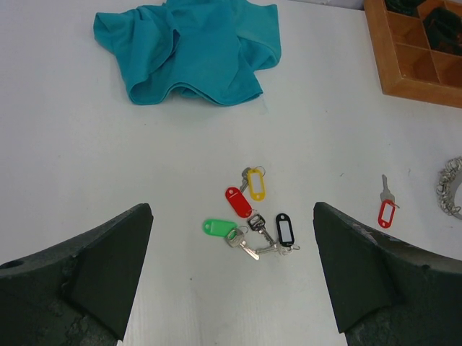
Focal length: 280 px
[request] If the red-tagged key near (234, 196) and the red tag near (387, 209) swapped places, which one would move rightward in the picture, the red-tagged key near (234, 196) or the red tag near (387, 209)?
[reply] the red-tagged key
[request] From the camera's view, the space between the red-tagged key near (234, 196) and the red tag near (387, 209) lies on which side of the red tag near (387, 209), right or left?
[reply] left
